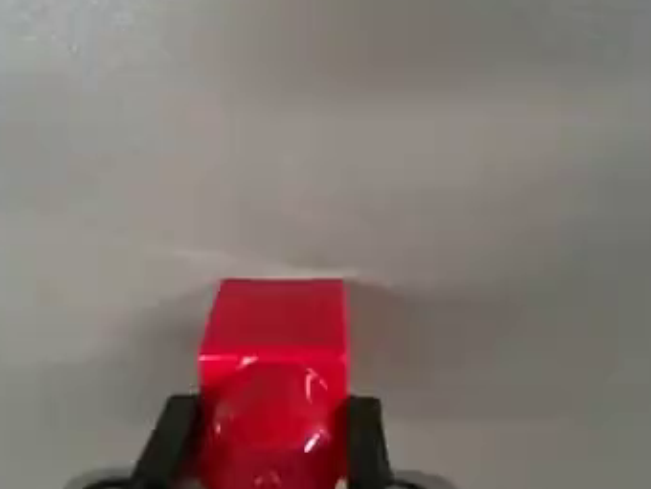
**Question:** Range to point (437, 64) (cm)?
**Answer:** 15.8

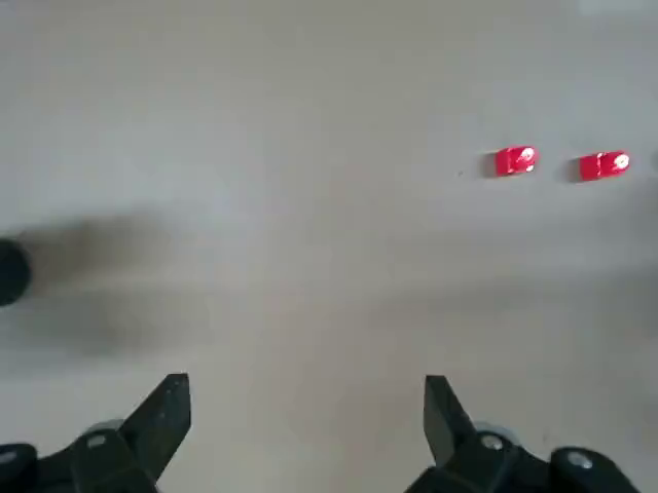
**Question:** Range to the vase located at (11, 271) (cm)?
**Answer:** 51.5

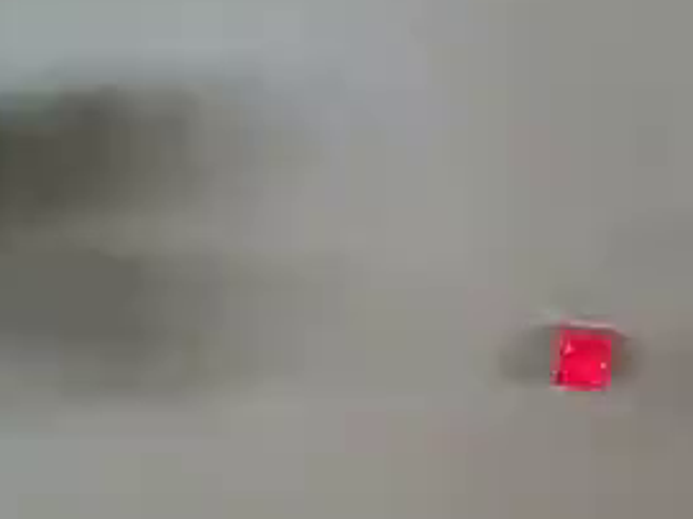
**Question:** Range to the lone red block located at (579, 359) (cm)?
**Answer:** 59.5

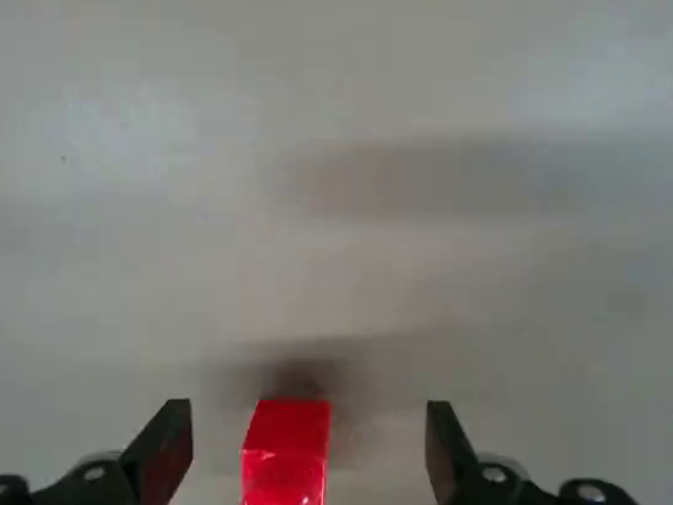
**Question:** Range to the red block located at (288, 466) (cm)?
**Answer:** 15.8

